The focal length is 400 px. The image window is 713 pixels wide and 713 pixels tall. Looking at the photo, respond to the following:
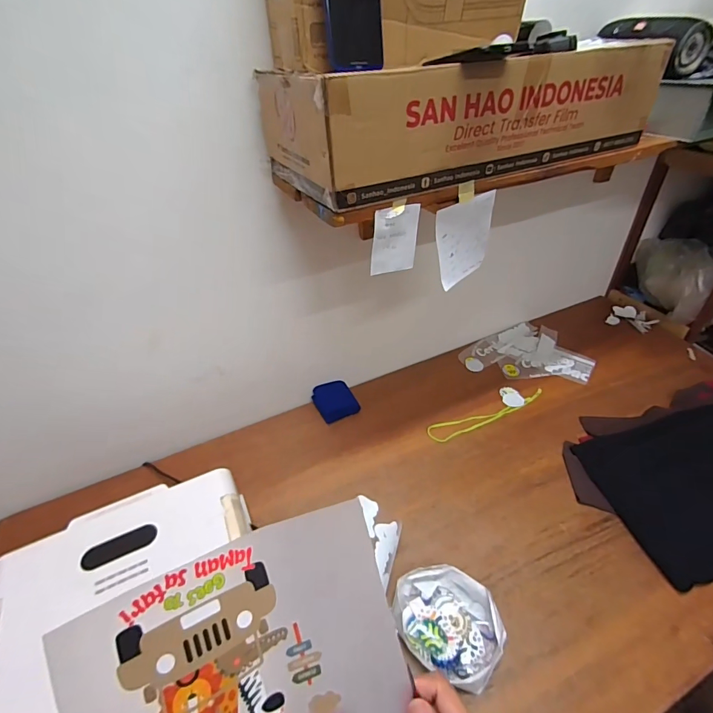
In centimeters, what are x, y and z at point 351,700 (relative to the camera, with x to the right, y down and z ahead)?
(-0.3, 25.9, 30.1)

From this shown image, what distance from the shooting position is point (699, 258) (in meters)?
1.324

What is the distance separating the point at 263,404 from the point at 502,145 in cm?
86.2

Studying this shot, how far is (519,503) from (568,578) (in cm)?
16.4

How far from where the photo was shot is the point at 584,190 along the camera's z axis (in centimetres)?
131.1

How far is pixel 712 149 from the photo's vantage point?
1.119 metres

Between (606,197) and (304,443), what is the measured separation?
4.161ft

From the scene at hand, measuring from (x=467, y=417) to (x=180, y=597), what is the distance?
37.63 inches

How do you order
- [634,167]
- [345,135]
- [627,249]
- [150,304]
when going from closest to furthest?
[345,135]
[150,304]
[634,167]
[627,249]

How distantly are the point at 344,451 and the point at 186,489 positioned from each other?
1.403ft

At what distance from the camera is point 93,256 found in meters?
0.756

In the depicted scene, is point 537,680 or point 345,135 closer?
point 345,135

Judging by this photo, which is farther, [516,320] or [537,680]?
[516,320]

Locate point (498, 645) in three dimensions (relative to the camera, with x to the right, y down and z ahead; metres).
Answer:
(0.248, 0.504, 0.698)

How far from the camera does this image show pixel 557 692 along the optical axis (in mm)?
665

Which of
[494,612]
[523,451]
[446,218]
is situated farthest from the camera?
[523,451]

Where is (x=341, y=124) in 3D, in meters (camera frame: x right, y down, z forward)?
(-0.018, -0.286, 0.495)

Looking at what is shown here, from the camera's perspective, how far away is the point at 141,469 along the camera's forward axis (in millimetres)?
1061

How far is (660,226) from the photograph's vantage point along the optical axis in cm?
143.9

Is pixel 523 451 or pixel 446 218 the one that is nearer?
pixel 446 218

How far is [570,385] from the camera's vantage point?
47.59 inches

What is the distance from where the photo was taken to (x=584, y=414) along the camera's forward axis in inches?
43.85

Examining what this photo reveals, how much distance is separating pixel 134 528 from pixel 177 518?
78 mm
